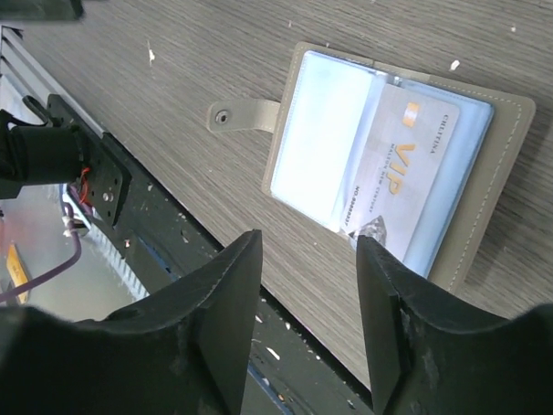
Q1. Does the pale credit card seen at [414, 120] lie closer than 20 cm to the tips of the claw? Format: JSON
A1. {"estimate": true}

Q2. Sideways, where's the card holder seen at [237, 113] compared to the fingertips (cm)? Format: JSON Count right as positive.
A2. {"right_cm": -4.7}

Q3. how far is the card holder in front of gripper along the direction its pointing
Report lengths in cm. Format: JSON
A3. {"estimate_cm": 12.4}

